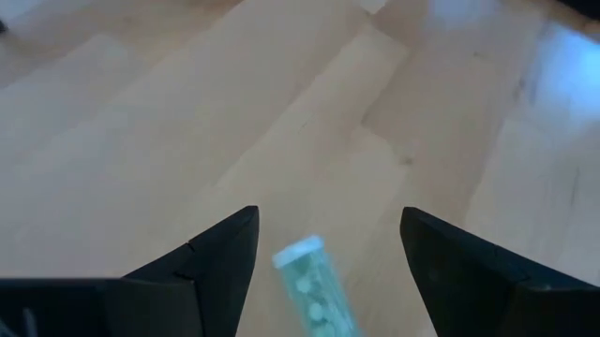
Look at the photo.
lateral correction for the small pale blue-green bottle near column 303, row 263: left
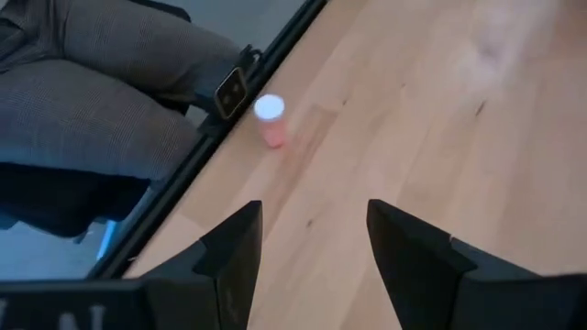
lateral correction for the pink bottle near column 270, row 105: left
